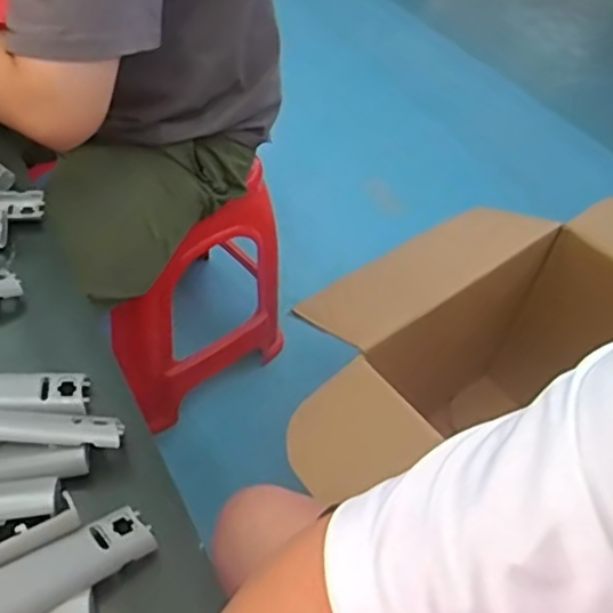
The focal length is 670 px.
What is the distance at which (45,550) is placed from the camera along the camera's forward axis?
368 mm

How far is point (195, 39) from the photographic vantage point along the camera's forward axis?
0.790 meters

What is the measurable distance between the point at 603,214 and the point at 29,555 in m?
1.110

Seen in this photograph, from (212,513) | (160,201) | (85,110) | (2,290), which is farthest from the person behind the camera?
(212,513)

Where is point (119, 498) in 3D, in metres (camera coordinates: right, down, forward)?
(-0.117, 0.118, 0.424)

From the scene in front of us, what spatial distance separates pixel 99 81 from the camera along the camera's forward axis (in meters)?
0.631

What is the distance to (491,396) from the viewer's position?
1.478m

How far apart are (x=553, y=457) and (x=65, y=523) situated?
0.259 m

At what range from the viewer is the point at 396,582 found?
302 millimetres

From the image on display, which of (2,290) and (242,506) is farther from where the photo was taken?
(242,506)

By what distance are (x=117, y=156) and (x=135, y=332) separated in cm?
44.2

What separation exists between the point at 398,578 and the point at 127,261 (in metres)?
0.633

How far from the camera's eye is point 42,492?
39.2 centimetres

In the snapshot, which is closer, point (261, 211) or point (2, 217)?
point (2, 217)

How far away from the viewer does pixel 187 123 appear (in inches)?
33.86

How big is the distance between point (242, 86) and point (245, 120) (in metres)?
0.065

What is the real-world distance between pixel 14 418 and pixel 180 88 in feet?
1.755

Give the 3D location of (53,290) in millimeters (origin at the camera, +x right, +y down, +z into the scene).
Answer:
(-209, -13, 534)

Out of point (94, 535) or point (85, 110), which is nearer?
point (94, 535)

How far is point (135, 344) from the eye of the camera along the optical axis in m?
1.201

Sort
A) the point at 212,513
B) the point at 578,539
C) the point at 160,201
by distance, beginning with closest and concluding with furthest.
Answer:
the point at 578,539 → the point at 160,201 → the point at 212,513

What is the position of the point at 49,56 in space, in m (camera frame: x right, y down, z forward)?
(-0.247, -0.240, 0.598)

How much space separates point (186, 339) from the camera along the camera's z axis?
5.028 ft
